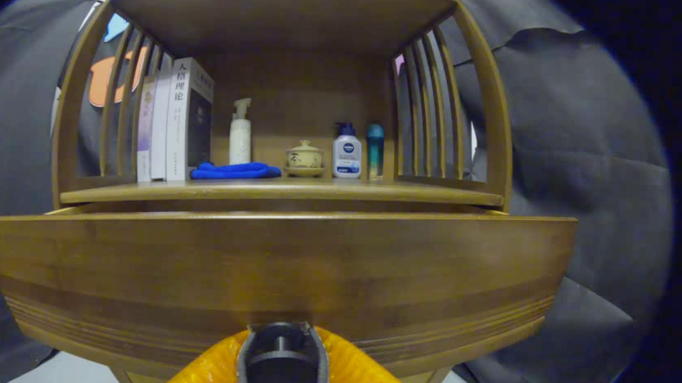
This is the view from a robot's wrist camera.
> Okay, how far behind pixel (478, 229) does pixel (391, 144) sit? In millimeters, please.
449
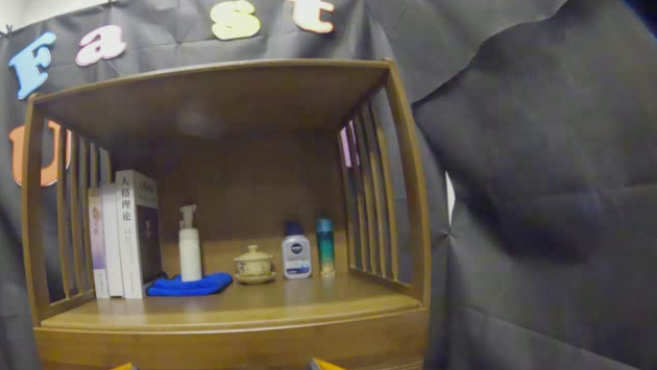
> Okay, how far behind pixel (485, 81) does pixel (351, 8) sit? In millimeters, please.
378
